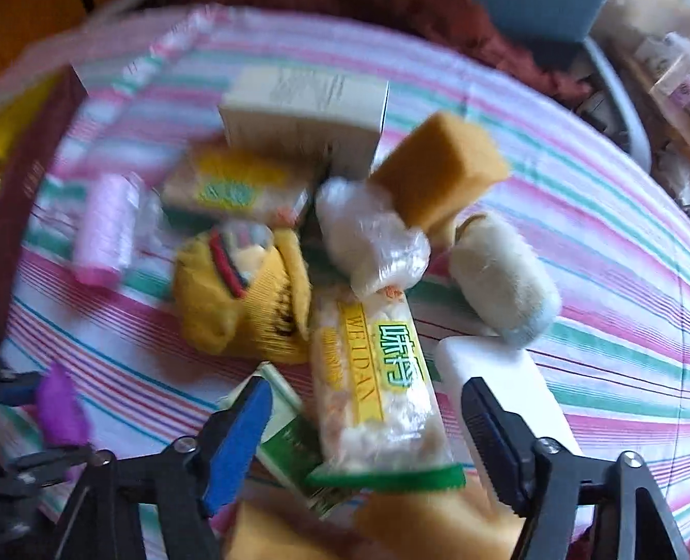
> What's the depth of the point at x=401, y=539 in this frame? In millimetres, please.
roughly 93 mm
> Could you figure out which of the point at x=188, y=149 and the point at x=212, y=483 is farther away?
the point at x=188, y=149
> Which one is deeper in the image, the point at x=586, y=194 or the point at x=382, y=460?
the point at x=586, y=194
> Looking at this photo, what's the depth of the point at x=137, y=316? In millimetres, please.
roughly 159 mm
